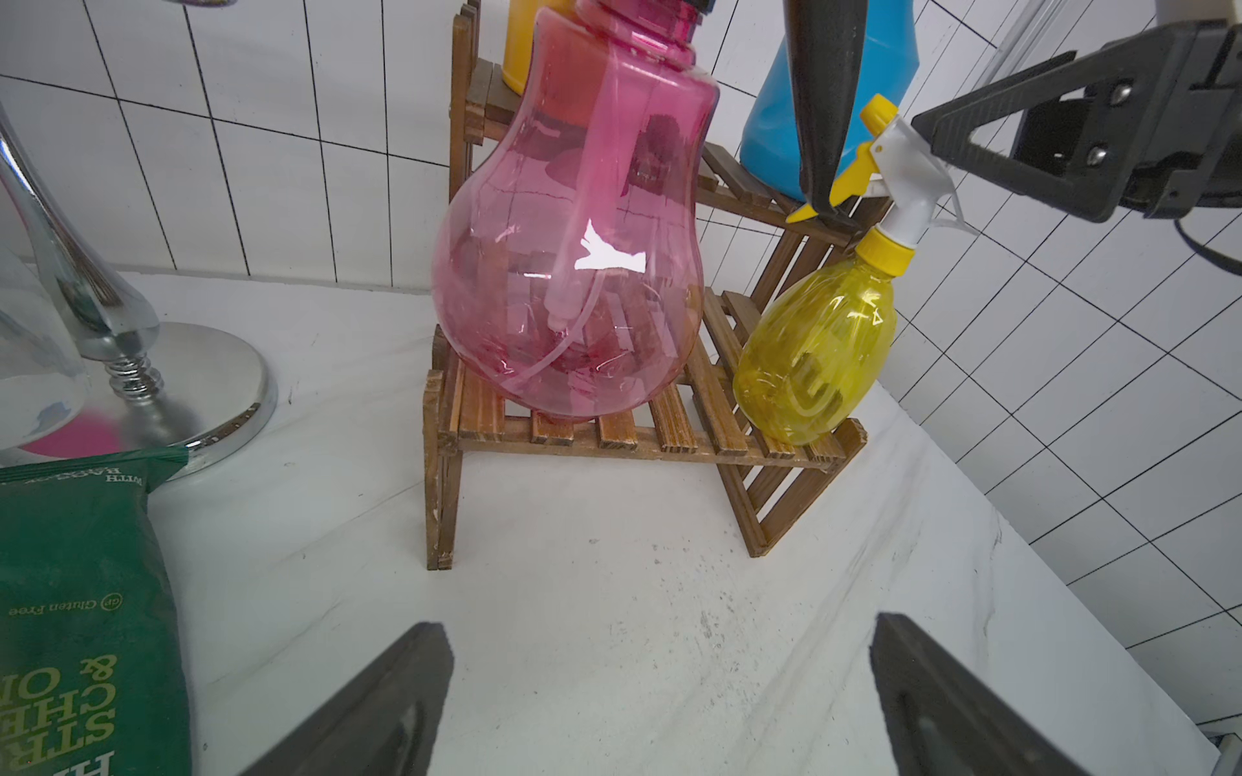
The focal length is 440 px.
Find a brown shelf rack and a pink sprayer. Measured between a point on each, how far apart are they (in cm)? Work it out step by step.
Brown shelf rack: at (606, 436), depth ≈ 25.7 cm
Pink sprayer: at (572, 268), depth ≈ 19.6 cm
Offset in the image plane ≈ 7.8 cm
Depth offset = 25.7 − 19.6 = 6.1 cm
Distance = √(offset in the image plane² + depth offset²) = √(7.8² + 6.1²) = 9.9 cm
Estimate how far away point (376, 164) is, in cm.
43.6
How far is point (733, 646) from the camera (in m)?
0.36
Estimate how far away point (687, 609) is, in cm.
36.4
